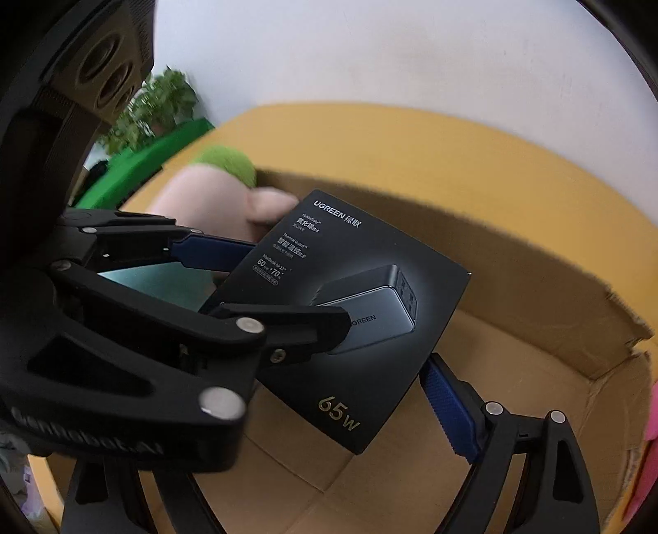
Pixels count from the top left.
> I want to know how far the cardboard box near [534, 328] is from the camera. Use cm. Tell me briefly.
About 12.3 centimeters from the camera.
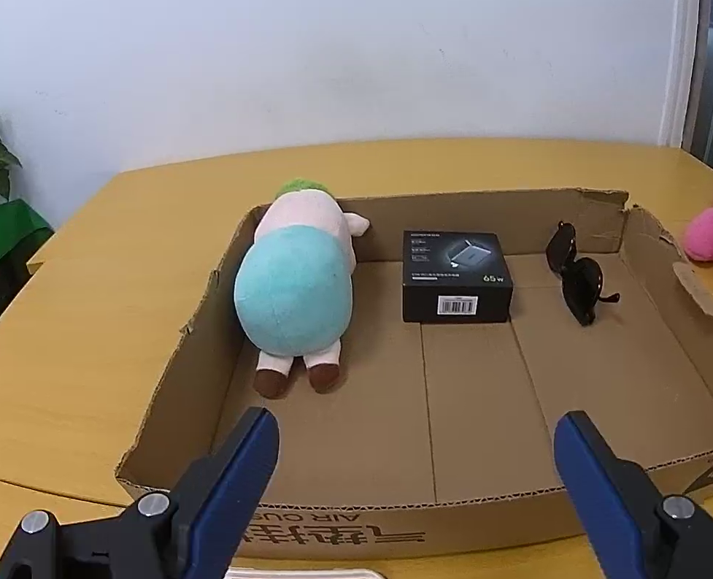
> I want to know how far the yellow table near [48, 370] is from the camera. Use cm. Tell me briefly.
About 40.9 centimeters from the camera.
